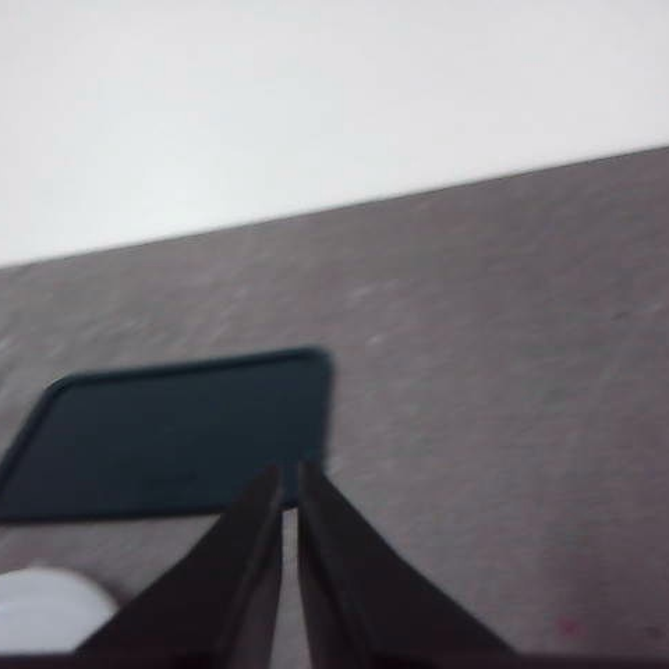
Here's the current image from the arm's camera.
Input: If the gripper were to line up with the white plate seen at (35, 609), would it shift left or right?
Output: Left
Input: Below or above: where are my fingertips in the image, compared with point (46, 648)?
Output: Above
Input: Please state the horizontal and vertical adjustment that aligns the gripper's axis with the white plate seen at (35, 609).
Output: Left 154 mm, down 225 mm
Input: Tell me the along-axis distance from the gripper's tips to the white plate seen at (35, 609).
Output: ~194 mm
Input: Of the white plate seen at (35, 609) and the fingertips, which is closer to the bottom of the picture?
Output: The white plate seen at (35, 609)
